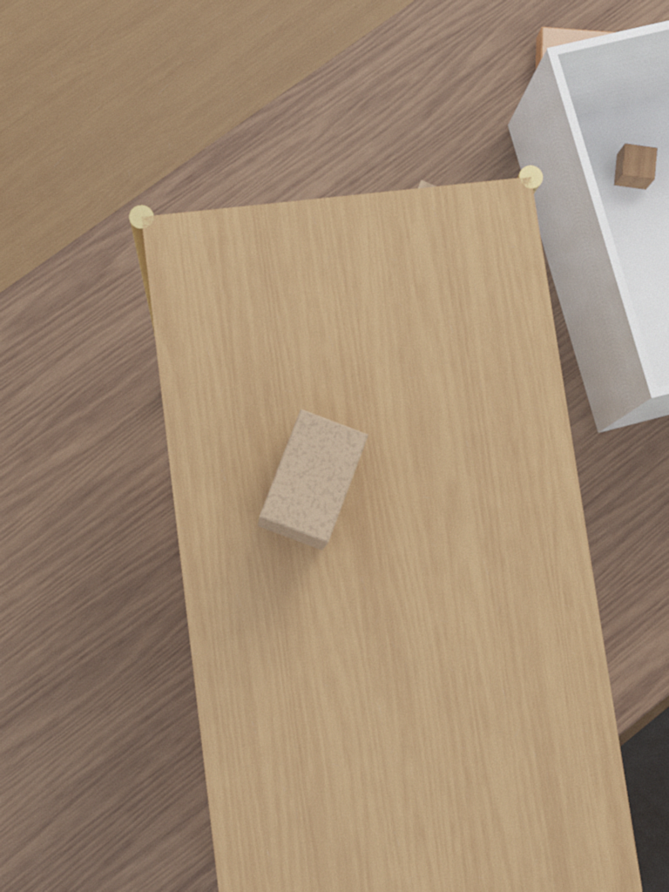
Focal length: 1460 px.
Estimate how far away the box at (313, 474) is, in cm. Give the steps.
Physical size ≈ 6.7 cm
Opposite edges: (290, 537), (334, 421)
Size in the image = √((334 − 290)² + (537 − 421)²) = 124 px
Depth = focal length × physical size / size in the image = 1460 × 6.7 / 124 = 78.9 cm
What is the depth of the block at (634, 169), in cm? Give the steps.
Physical size ≈ 3.9 cm
Opposite edges: (632, 188), (638, 145)
Size in the image = √((638 − 632)² + (188 − 145)²) = 43 px
Depth = focal length × physical size / size in the image = 1460 × 3.9 / 43 = 132.4 cm
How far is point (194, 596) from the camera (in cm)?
80.7
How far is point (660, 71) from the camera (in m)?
1.310
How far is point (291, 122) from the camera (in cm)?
135.1
